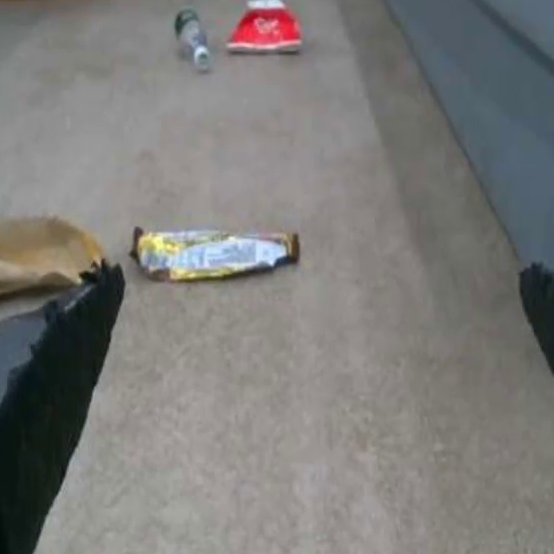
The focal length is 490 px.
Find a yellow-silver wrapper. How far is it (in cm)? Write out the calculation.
Position in the image: (215, 254)
Opposite edges: (132, 254), (298, 257)
Size in pixels = sqrt((298 - 132)^2 + (257 - 254)^2) = 166 px
Actual size: about 20.0 cm
Depth = focal length * actual size / size in pixels = 490 * 20.0 / 166 = 59.0 cm
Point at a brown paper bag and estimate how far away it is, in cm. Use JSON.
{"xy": [8, 257], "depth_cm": 53.4}
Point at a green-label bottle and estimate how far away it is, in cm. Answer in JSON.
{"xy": [191, 36], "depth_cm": 100.4}
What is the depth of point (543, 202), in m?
0.510
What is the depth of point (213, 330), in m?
0.511
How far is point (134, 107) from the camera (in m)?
0.888
